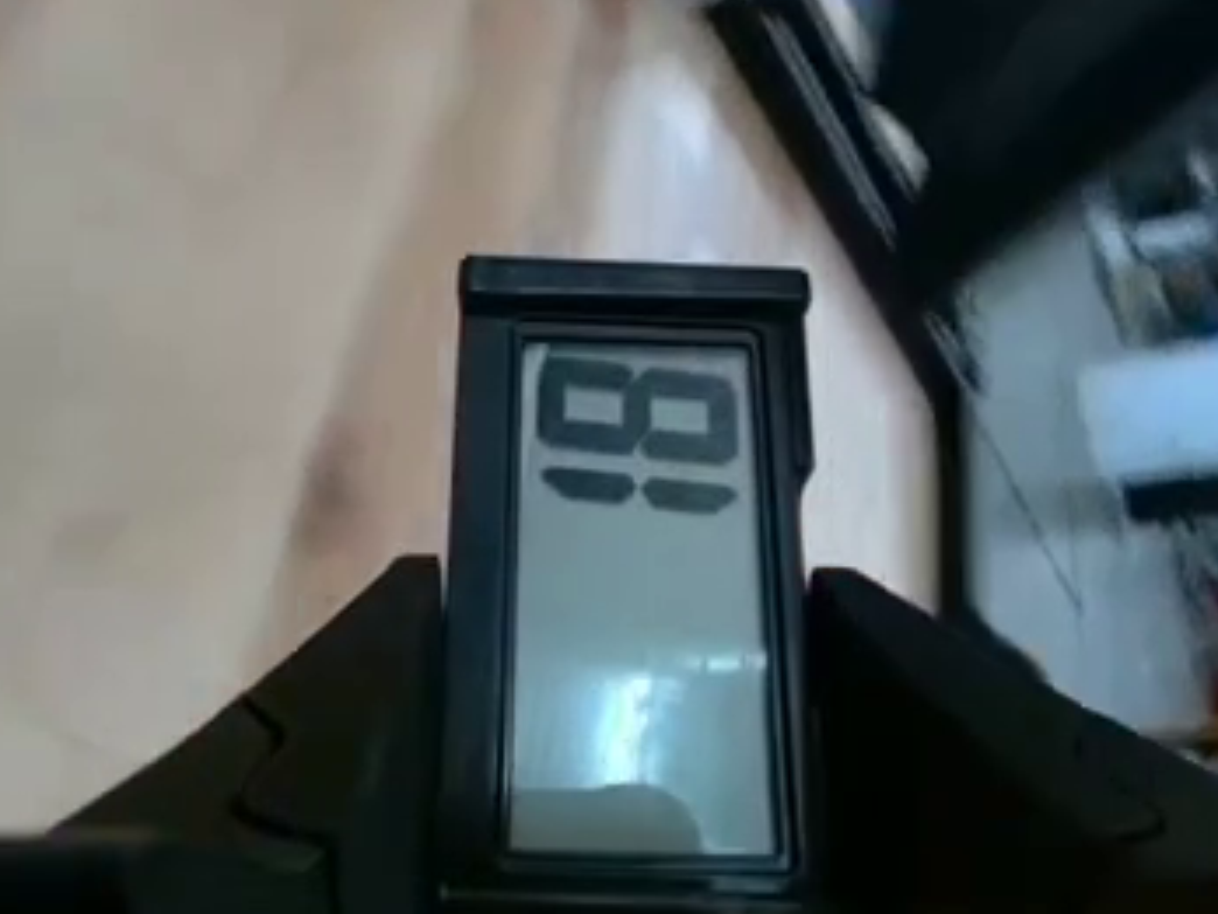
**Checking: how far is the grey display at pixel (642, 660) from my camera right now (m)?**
0.095

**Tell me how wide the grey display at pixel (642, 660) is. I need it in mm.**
21

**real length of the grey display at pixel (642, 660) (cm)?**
4.4

